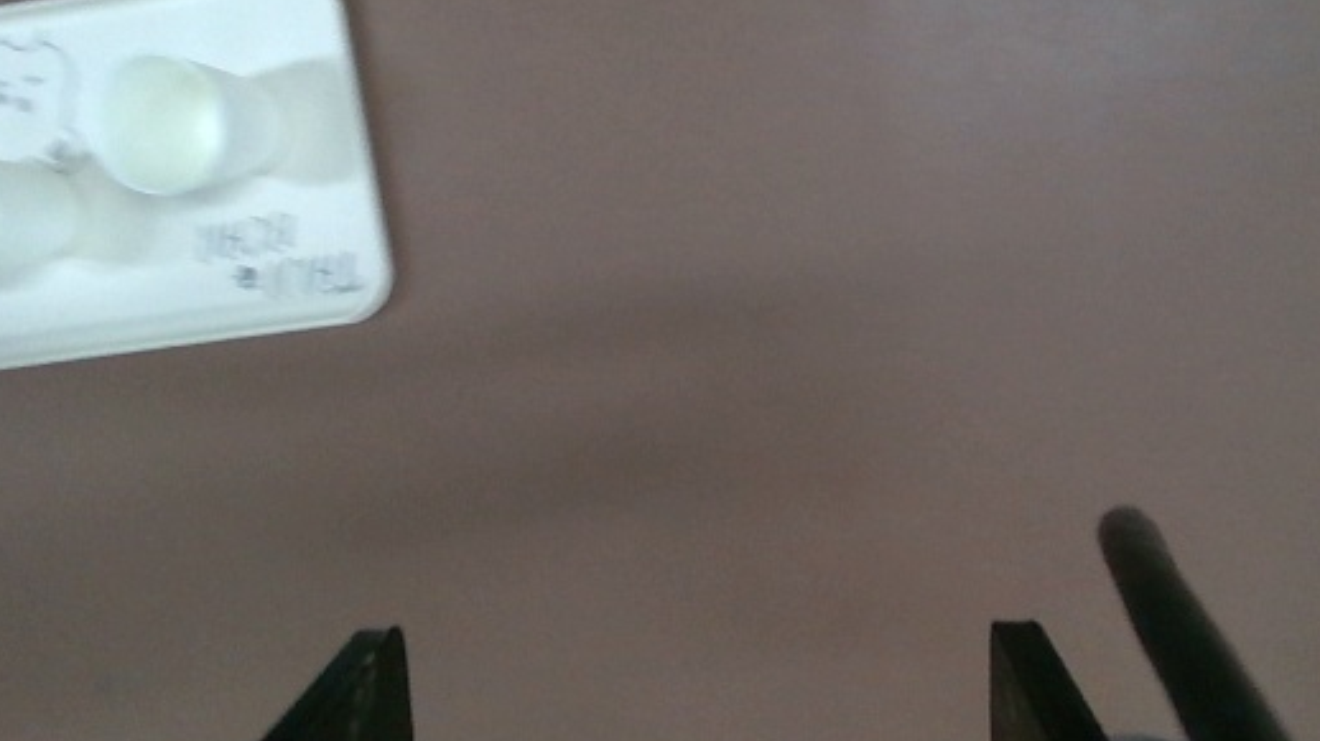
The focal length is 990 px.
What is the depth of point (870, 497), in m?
0.60
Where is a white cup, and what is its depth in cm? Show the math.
Position in the image: (182, 128)
Opposite edges: (175, 194), (203, 67)
Span in pixels = sqrt((203 - 175)^2 + (194 - 67)^2) = 130 px
Actual span ≈ 7.2 cm
Distance = focal length * actual span / span in pixels = 990 * 7.2 / 130 = 54.8 cm
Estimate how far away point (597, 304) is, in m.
0.60
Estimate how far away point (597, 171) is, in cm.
59.0
